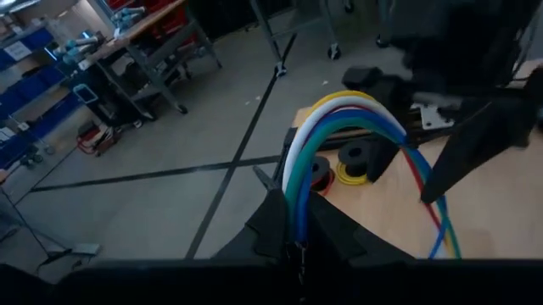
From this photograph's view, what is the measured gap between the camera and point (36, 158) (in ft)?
14.61

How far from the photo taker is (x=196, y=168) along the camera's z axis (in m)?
2.35

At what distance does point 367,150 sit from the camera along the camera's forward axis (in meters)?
0.52

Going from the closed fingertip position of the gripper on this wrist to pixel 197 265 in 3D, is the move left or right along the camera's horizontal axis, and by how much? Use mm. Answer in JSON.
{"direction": "left", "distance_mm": 20}

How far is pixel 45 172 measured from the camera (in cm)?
403.3

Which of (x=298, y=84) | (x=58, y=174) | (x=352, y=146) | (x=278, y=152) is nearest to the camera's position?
(x=352, y=146)

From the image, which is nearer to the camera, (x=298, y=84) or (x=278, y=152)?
(x=278, y=152)

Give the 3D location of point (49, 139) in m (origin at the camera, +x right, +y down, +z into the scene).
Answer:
(-3.727, -0.259, 4.521)

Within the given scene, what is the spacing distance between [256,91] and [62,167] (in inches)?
122.93

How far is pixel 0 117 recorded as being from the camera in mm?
4178

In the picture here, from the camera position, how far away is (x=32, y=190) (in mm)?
3746

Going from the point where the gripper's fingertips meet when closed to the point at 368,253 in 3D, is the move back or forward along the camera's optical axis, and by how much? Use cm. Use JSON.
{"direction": "back", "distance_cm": 5.0}

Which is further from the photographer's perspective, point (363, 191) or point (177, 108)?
point (177, 108)

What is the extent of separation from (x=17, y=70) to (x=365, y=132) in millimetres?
5936

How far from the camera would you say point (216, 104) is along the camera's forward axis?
3131mm

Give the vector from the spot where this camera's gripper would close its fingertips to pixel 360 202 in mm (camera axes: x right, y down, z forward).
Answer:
(142, 66, 374)

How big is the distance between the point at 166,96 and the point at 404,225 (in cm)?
336.0

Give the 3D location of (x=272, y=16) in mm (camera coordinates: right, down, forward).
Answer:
(-11, -1930, 3808)

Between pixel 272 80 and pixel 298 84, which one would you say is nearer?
pixel 298 84

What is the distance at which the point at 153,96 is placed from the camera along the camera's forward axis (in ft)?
12.89

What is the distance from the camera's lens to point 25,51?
4406 millimetres

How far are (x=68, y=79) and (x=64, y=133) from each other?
63.41 inches

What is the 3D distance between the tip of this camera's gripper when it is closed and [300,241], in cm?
2.2

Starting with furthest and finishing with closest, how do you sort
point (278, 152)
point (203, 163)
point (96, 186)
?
point (96, 186) > point (203, 163) > point (278, 152)

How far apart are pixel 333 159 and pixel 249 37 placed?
4.32 m

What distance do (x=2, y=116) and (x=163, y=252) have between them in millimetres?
4415

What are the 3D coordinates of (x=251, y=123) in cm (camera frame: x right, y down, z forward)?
(-20.0, -28.8, 250.7)
